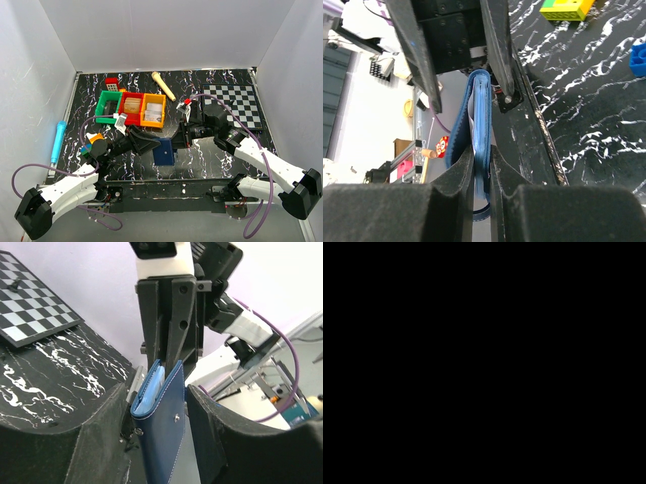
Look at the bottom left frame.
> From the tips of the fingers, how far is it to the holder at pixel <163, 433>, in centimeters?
Around 3.4 cm
